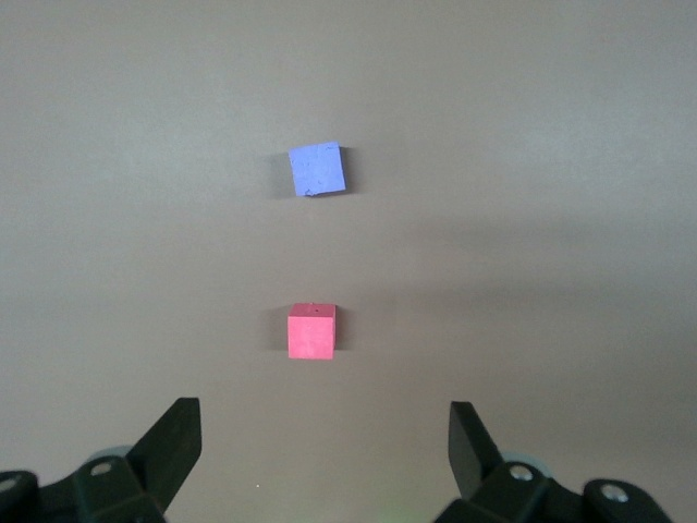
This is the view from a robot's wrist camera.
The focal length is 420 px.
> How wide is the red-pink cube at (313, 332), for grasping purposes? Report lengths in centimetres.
~6 centimetres
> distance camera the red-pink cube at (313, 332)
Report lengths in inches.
~22 inches
